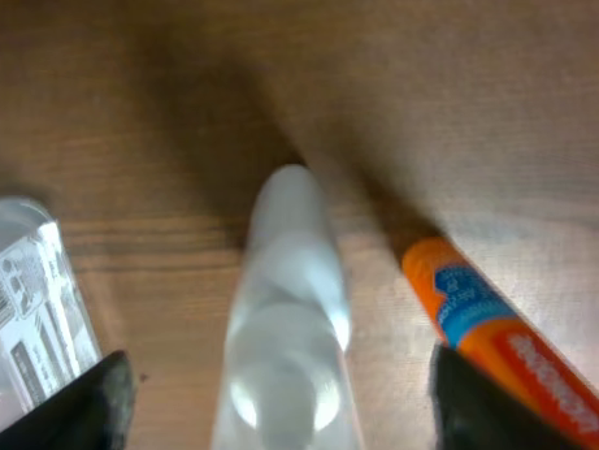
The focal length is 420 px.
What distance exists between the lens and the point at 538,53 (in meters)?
0.180

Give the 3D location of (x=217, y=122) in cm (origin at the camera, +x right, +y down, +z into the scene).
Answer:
(-3.6, -4.5, 18.4)

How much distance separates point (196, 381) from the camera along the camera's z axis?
0.232 meters

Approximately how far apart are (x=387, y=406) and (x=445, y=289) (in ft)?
0.351

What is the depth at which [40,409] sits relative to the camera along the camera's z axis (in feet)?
0.213

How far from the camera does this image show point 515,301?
0.722 feet

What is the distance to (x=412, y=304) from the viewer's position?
0.219m

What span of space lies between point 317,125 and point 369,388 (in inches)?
5.74

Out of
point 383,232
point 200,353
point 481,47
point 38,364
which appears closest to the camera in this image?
point 38,364

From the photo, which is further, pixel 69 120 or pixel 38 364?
pixel 69 120

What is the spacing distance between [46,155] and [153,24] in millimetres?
79

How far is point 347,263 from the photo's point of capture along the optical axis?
0.687 ft

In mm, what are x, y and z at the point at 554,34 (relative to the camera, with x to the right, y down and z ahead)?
(103, -78, 178)

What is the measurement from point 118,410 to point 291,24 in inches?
6.02

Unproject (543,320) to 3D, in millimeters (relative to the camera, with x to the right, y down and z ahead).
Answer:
(124, 49, 224)

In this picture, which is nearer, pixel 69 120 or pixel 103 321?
pixel 69 120

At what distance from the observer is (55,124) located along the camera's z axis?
181 millimetres

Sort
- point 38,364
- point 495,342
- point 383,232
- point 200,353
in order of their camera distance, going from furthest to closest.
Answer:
point 200,353
point 383,232
point 38,364
point 495,342

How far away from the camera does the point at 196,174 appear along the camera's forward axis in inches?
7.54

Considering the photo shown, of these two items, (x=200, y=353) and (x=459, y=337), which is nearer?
(x=459, y=337)

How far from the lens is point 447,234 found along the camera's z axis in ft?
0.677

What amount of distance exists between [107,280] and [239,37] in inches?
5.28

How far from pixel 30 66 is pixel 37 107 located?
0.017 meters
